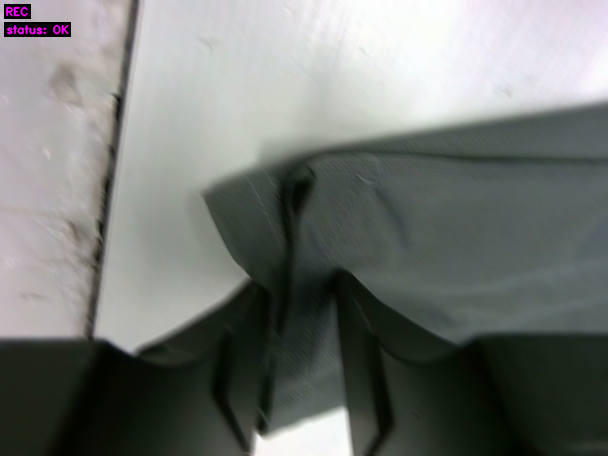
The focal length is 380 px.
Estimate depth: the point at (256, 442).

About 21.4 centimeters.

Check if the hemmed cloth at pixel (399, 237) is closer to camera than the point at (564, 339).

No.

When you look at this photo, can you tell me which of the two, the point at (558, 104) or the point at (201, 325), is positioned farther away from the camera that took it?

The point at (558, 104).

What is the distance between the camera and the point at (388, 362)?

About 7.9 centimeters.

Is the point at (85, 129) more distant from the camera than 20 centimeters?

No.

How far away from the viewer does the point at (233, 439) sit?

About 10.6 centimeters.

